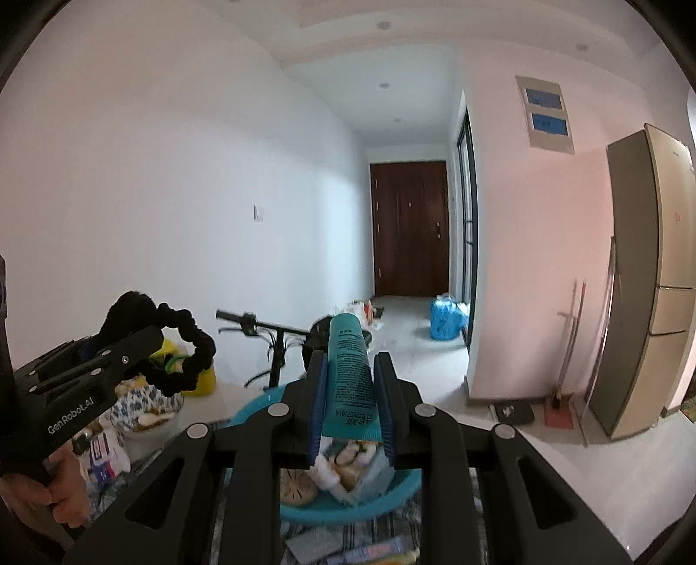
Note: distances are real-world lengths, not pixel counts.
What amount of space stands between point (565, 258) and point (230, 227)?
1.856 m

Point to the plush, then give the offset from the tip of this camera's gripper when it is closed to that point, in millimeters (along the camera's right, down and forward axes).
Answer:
[130,308], offset (-143, -25, 4)

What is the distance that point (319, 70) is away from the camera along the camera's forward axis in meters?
1.544

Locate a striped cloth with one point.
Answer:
[383,534]

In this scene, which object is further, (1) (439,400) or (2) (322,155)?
(2) (322,155)

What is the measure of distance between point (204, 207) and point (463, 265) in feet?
9.151

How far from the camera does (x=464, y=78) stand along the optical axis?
116.7 centimetres

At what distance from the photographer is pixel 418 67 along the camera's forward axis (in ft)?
4.857

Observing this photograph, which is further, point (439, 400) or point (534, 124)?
point (439, 400)

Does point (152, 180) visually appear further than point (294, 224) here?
No

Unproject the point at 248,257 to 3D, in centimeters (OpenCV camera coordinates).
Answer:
(-53.3, -18.1, 138.3)

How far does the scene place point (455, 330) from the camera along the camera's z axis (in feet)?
8.548

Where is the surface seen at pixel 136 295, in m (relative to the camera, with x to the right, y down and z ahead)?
(-0.143, 0.003, 0.142)

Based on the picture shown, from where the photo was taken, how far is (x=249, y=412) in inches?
17.11

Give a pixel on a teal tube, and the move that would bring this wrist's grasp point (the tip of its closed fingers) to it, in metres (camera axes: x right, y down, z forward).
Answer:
(348,347), offset (0.000, -0.009, -0.003)

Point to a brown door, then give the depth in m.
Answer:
[409, 226], 3.968 m

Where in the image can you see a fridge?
(643, 283)

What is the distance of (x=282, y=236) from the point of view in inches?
66.90

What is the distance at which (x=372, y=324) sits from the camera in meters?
3.095

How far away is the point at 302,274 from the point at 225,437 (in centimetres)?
197.4

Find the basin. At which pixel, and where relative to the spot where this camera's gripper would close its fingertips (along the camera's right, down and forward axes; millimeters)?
(391, 496), offset (55, 218, 127)

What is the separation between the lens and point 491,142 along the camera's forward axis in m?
1.170

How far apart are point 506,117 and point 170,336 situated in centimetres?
201.2
